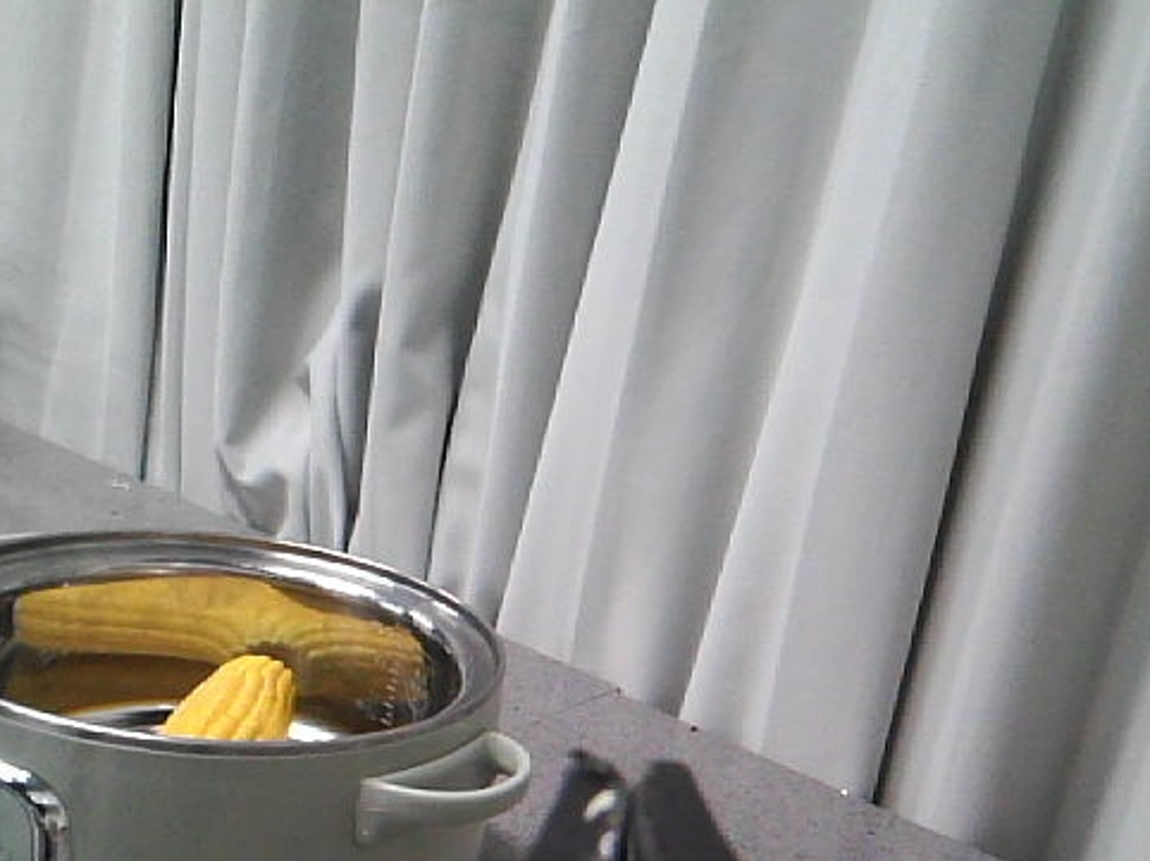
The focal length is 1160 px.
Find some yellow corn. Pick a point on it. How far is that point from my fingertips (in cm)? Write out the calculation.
Where the fingertips would meet: pixel (643, 840), depth ≈ 11.7 cm
Yellow corn: pixel (242, 702), depth ≈ 52.1 cm
Ahead = object depth − fingertip depth = 52.1 − 11.7 = 40.4 cm
Right of the fingertips ≈ -17.6 cm
Down from the fingertips ≈ 4.8 cm
Distance = √(ahead² + right² + down²) = √(40.4² + (-17.6)² + 4.8²) = 44.3 cm
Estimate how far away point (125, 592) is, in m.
0.558
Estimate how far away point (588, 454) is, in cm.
86.3
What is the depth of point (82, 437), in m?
1.217
